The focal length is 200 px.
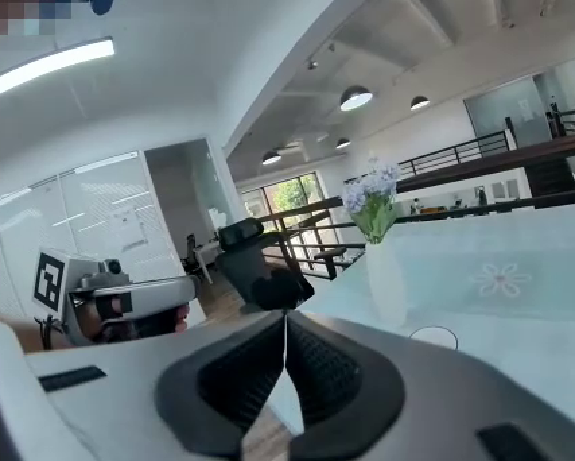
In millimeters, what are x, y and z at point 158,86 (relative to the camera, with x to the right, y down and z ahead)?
(-1479, -1592, 1718)

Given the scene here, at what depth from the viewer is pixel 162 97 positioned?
1829mm

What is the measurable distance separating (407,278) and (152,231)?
7.517 ft

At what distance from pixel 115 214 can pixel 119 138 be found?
0.83m

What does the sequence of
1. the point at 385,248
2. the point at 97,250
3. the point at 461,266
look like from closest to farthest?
the point at 385,248 < the point at 461,266 < the point at 97,250

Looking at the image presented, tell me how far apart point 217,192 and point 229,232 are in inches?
55.92

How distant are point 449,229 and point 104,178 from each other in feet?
9.08

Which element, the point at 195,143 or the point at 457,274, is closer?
the point at 457,274

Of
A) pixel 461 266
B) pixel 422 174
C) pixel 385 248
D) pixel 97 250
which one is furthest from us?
pixel 97 250

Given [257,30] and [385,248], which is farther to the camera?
[257,30]

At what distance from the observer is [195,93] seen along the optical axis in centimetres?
202.9

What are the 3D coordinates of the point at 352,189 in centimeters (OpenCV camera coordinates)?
(11.6, -7.2, 34.9)

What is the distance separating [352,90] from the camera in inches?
84.53

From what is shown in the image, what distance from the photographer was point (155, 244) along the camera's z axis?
198.3cm

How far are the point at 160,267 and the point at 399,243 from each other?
2254 millimetres

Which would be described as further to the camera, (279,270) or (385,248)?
(279,270)

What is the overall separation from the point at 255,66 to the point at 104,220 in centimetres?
208.5

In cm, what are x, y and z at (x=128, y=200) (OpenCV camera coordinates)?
(-167.5, -28.2, 179.2)

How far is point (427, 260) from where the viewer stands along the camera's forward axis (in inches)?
23.36

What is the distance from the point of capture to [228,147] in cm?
238.7

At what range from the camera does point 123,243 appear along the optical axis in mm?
1785

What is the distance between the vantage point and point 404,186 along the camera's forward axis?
100.3 cm

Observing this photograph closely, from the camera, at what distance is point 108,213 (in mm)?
1676
